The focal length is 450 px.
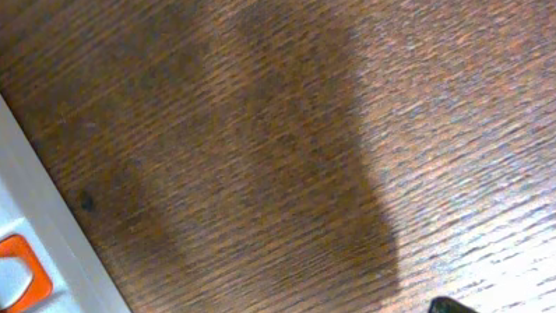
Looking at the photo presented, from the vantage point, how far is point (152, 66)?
10.2cm

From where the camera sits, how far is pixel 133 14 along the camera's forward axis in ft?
0.328

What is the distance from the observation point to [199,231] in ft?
0.362

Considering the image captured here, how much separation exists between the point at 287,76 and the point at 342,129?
0.056ft

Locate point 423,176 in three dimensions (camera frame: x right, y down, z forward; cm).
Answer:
(3.2, 0.4, 10.6)

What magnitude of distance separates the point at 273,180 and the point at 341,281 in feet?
0.096

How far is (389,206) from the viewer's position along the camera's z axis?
0.108 meters

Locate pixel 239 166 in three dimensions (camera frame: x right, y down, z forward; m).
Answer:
(-0.009, 0.002, 0.107)

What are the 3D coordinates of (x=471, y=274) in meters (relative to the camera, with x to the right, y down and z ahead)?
(0.043, 0.027, 0.111)

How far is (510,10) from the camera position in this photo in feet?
0.325

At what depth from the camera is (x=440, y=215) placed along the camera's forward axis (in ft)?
0.354

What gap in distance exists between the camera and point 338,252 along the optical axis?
0.362 feet

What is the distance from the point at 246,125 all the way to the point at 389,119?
0.103 feet

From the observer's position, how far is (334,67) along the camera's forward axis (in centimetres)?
10.2

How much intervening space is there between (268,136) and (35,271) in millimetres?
60

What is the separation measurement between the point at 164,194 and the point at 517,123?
8.0cm

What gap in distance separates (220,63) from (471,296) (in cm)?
7.9

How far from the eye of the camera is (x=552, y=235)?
10.8cm
